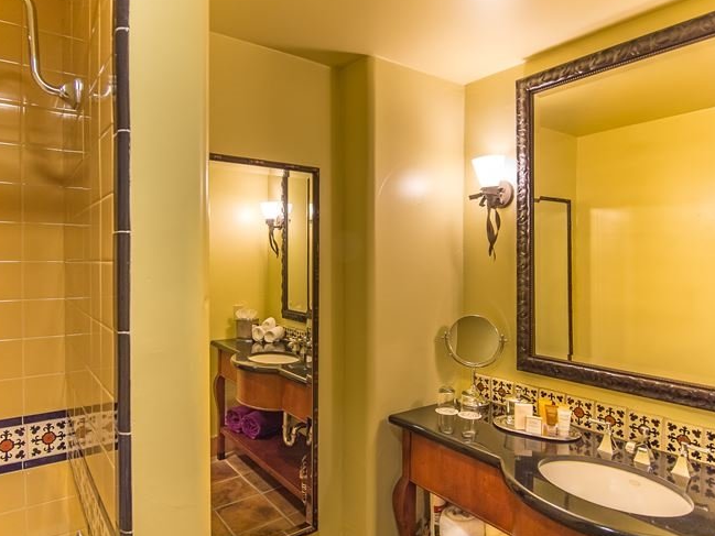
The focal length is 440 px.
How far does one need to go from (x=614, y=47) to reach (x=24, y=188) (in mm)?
2058

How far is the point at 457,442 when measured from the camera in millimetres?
1597

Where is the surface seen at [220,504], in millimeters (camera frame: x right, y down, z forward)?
(-537, 918, 1737)

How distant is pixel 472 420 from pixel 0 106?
6.41 ft

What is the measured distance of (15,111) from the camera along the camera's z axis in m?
1.31

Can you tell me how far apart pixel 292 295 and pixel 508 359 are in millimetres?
982

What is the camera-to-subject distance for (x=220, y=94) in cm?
163

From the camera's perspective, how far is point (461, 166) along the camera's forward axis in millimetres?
2135

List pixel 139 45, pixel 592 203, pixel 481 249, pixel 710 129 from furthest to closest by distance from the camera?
1. pixel 481 249
2. pixel 592 203
3. pixel 710 129
4. pixel 139 45

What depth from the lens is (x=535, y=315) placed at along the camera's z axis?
73.7 inches

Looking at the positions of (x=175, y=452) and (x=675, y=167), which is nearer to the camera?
(x=175, y=452)

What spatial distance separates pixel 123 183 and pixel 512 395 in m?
1.76

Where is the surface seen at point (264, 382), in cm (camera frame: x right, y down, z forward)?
(-39, 47, 183)

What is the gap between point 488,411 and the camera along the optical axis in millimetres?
1950

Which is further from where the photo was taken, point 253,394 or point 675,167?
point 253,394

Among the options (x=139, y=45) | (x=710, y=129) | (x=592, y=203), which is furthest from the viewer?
(x=592, y=203)

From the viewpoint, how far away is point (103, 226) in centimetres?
80

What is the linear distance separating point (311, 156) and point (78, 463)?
1359 millimetres

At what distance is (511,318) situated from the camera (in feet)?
6.42

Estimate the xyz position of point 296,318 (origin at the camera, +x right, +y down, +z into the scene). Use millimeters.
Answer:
(-261, 210, 1863)

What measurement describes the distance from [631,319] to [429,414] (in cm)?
84

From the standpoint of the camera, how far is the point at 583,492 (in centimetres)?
149
